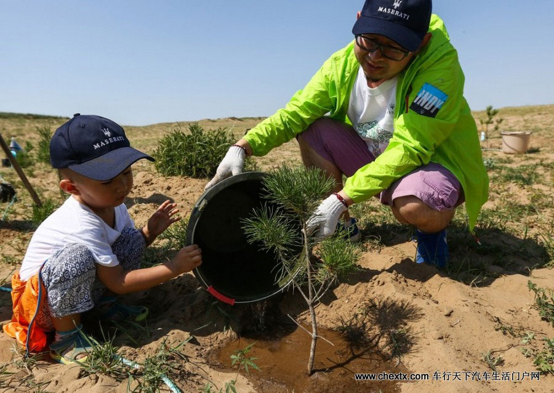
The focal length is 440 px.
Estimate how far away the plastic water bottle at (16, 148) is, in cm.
568.0
